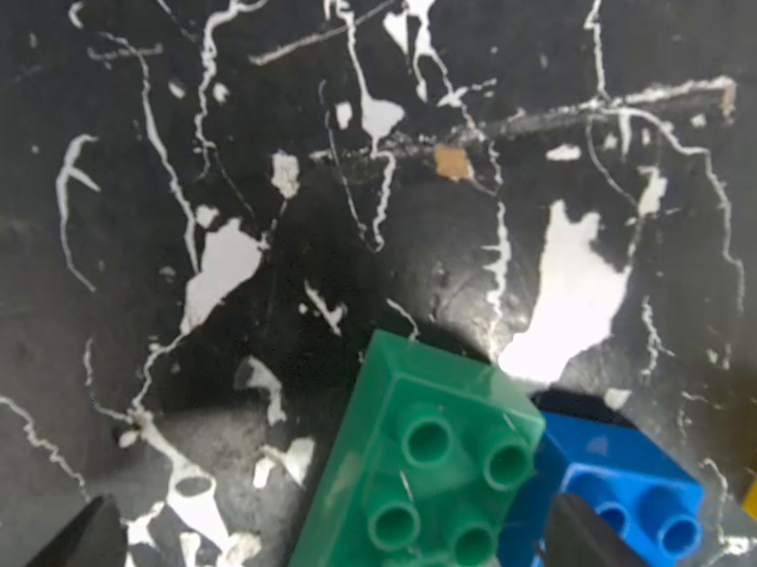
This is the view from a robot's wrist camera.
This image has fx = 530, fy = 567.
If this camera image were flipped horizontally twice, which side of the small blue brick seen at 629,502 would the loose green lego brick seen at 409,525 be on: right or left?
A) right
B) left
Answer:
B
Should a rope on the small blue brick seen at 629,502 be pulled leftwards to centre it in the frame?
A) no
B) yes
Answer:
B
